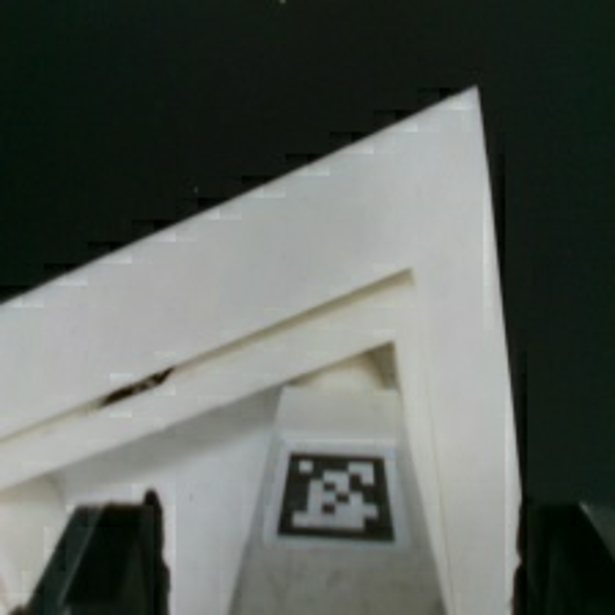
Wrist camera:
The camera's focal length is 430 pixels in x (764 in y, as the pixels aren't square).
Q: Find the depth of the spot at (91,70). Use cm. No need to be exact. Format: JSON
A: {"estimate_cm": 13}
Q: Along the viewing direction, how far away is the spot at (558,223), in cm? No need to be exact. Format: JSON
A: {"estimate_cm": 13}
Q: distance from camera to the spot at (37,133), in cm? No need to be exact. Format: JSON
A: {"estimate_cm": 14}
